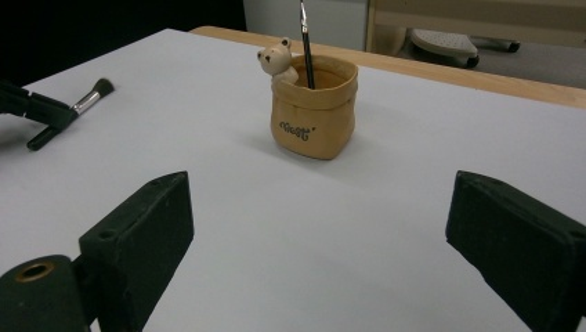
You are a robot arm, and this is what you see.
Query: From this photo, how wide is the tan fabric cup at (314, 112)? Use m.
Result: The tan fabric cup at (314, 112): about 0.073 meters.
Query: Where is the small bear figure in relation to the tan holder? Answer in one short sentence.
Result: The bear figure is on the rim of the tan holder, at its left side.
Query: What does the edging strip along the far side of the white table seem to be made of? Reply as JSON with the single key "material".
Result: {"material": "wood"}
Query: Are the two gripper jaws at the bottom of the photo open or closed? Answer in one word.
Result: Open
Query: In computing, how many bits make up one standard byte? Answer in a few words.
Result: Eight bits
